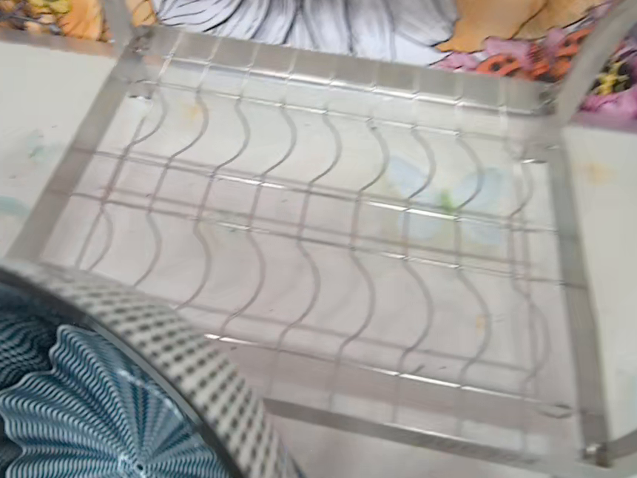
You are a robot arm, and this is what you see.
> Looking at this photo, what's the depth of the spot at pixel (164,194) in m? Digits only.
0.376
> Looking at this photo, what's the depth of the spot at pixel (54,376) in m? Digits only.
0.113
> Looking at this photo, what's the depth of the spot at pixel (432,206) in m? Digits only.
0.386
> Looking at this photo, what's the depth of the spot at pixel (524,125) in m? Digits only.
0.424
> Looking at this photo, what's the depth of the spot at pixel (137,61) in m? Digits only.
0.432
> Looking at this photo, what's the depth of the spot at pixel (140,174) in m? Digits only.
0.384
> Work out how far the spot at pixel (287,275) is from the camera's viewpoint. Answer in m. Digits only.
0.348
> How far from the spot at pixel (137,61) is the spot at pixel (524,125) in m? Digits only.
0.340
